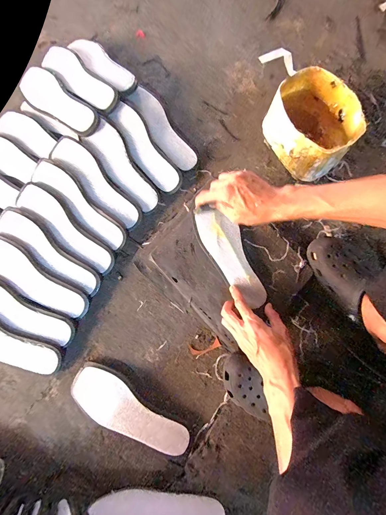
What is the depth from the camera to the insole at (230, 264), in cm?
51.8
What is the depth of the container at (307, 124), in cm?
55.1
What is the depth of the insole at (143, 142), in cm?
57.9
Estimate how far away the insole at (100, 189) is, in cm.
55.9
